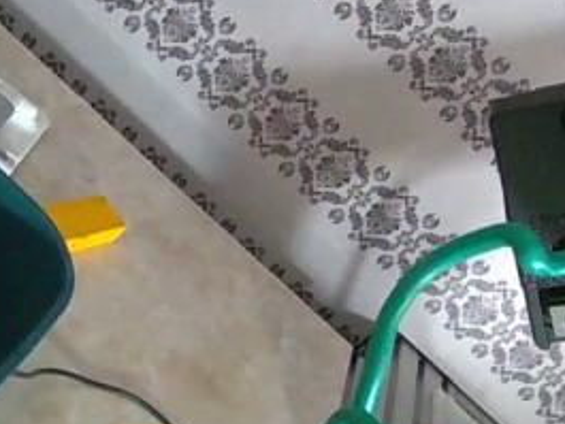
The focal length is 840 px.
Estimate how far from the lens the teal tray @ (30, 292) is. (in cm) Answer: From where the picture was taken, the teal tray @ (30, 292) is about 41.2 cm away.
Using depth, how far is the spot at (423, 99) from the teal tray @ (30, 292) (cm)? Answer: Taking depth into account, the spot at (423, 99) and the teal tray @ (30, 292) are 37.6 cm apart.
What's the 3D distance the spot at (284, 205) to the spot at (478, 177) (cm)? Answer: The spot at (284, 205) and the spot at (478, 177) sit about 16.7 cm from each other.
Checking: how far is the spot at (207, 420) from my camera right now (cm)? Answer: The spot at (207, 420) appears at a camera distance of 50.6 cm.
